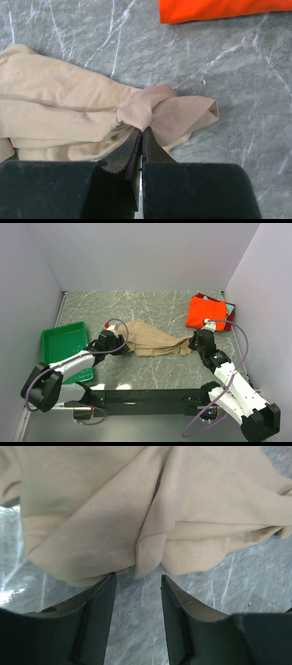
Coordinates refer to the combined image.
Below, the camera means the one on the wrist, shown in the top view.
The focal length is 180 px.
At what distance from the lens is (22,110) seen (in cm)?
29.7

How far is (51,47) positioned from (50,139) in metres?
0.19

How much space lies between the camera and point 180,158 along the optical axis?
10.50 inches

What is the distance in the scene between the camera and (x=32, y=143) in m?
0.30

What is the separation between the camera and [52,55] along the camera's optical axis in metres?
0.35

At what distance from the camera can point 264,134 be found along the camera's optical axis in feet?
0.79

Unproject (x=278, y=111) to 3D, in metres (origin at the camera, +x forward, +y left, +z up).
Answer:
(0.239, -0.173, -0.004)

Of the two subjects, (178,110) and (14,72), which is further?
(14,72)

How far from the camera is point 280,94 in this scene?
0.24 metres

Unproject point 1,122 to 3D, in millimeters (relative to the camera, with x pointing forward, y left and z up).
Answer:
(308, 257, -24)

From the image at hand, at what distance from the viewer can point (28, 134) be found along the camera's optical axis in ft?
0.97

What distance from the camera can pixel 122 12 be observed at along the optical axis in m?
0.32

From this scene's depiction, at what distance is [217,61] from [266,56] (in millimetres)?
65

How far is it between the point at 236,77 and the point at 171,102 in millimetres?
138

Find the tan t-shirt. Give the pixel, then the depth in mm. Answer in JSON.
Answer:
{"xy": [150, 111], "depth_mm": 148}

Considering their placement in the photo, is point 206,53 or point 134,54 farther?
point 134,54

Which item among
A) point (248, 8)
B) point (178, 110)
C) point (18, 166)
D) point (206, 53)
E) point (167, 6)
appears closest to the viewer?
point (18, 166)

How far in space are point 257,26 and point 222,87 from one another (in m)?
0.10
